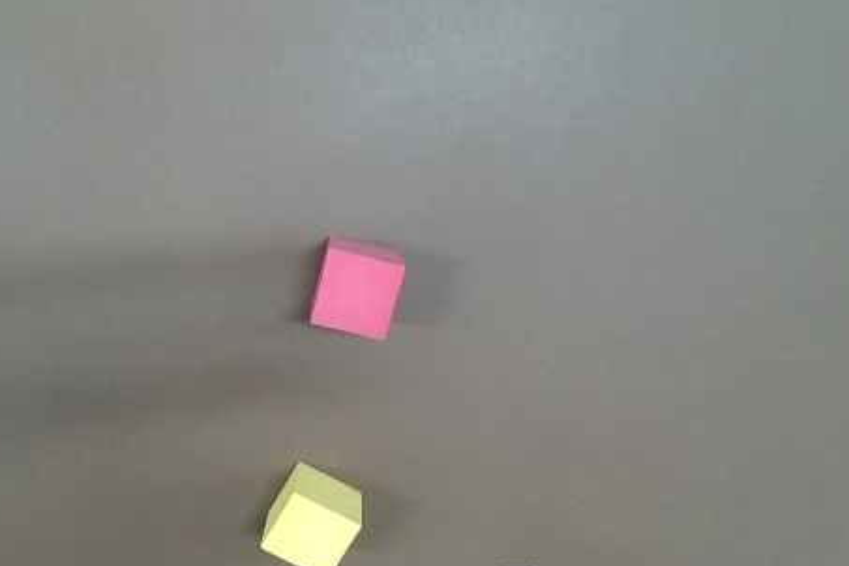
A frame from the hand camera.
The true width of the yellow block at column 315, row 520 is 0.069 meters.
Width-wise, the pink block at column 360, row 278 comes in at 0.060 meters.
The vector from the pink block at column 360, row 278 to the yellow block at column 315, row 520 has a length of 0.203 meters.
